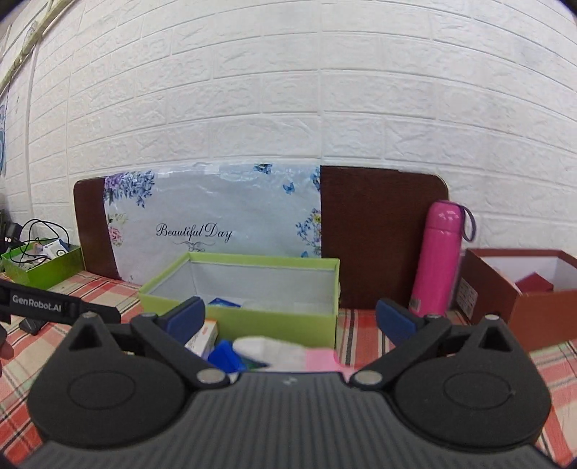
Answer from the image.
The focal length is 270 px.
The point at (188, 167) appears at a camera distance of 46 cm.
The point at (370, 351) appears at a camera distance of 34 cm.
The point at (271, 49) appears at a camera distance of 38 cm.
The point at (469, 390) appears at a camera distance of 4 cm.
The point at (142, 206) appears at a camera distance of 49 cm.
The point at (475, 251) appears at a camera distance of 40 cm.
